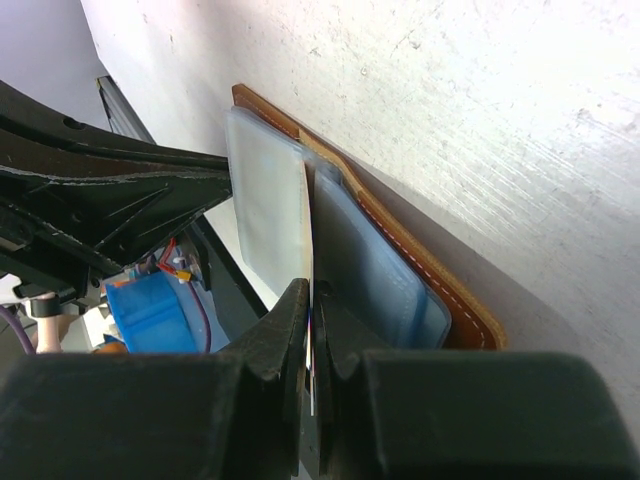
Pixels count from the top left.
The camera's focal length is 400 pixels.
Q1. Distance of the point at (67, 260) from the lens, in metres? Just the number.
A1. 0.196

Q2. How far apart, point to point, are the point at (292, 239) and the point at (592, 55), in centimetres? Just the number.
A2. 12.9

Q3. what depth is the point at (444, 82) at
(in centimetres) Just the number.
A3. 8.8

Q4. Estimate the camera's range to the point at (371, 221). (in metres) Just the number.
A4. 0.123

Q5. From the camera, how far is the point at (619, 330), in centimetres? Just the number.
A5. 7.6

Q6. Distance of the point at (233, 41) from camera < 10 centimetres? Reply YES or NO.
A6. NO

